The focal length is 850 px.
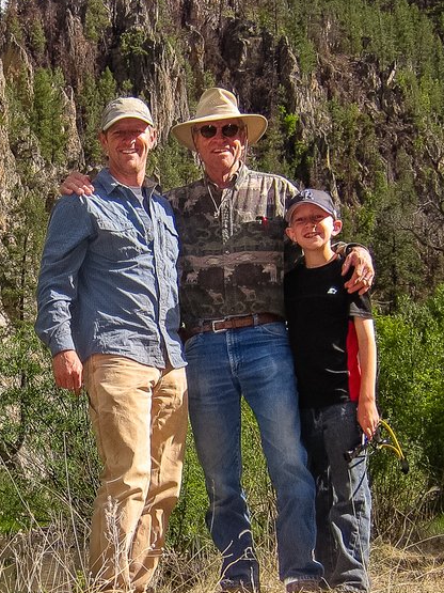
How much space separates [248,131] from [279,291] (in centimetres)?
103

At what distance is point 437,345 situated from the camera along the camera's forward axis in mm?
18916

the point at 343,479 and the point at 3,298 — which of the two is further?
the point at 3,298

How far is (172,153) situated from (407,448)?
5480cm

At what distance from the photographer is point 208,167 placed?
4.69 meters

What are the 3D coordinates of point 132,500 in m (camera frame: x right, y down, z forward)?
(-0.42, 0.96, 4.00)

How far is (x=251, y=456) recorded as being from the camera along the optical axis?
13.7m

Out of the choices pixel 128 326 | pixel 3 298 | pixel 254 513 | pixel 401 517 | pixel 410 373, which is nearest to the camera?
pixel 128 326

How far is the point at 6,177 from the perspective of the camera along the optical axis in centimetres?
4688

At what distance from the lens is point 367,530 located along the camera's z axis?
169 inches

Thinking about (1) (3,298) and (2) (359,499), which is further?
(1) (3,298)

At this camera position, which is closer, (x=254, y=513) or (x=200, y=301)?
(x=200, y=301)

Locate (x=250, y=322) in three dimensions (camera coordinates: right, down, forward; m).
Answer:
(0.15, 0.13, 4.45)

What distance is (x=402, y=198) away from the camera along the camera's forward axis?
7261 centimetres

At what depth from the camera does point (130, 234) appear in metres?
4.27

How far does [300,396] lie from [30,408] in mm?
13702

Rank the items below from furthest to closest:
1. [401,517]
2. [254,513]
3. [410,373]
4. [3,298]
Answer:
[3,298]
[410,373]
[401,517]
[254,513]

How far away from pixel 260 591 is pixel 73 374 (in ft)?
4.99

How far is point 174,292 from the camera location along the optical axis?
4.43 m

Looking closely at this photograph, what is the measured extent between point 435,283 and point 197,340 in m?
51.1

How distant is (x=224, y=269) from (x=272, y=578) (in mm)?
2121

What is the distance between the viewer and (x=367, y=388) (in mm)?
4230

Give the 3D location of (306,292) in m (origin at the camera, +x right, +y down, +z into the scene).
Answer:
(0.45, -0.02, 4.46)
